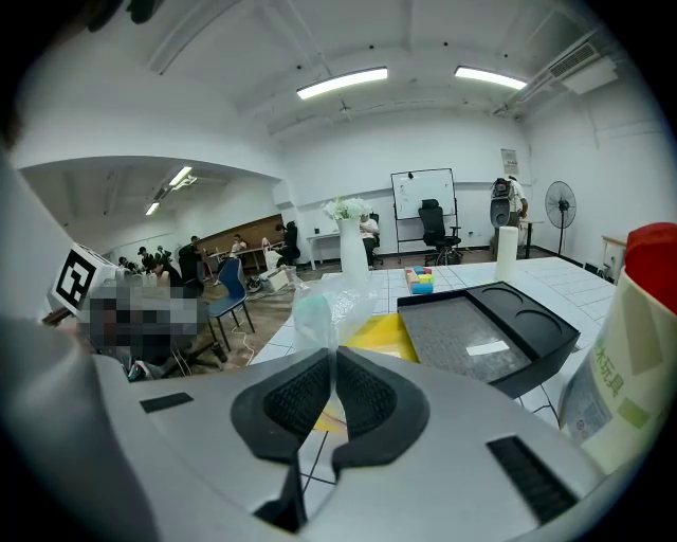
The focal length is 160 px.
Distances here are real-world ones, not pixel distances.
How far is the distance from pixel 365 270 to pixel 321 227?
3.364 meters

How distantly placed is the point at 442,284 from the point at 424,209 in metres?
2.719

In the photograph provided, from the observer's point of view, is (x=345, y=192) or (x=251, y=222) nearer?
(x=345, y=192)

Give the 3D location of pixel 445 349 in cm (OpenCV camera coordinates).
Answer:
(14.8, 11.2, 17.9)

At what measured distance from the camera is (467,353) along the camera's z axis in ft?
0.532

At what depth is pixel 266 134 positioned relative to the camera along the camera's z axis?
2638 millimetres

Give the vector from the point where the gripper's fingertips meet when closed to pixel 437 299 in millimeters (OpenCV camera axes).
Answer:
(207, 9, 178)

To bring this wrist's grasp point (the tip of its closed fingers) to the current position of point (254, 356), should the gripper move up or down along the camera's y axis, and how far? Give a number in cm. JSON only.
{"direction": "down", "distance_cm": 75.0}

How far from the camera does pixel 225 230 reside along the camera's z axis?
430.2 centimetres

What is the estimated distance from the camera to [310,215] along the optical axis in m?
3.677

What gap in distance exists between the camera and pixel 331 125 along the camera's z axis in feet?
9.245

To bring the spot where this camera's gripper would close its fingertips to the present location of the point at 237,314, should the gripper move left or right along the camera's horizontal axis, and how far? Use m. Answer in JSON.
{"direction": "left", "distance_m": 1.426}

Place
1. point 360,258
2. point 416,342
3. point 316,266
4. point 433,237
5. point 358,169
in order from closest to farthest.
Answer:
point 416,342
point 360,258
point 433,237
point 358,169
point 316,266

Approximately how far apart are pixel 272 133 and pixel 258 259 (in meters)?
3.272

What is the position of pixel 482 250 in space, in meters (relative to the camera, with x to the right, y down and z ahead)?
(3.254, -0.393, 2.825)

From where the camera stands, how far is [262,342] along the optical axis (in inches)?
56.46

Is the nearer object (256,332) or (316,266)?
(256,332)

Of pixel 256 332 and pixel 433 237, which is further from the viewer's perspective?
pixel 433 237

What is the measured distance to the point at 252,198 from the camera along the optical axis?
3.794 m

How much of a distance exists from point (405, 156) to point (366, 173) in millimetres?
880

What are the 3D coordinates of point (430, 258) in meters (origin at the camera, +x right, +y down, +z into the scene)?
(1.765, -0.173, 2.782)

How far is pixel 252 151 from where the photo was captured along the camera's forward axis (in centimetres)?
234.5

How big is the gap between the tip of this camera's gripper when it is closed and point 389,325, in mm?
242

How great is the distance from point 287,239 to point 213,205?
326.7cm

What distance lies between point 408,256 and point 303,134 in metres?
3.661

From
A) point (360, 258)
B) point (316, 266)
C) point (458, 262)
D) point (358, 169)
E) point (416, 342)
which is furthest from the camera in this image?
point (316, 266)

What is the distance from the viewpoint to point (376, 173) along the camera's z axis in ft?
9.748
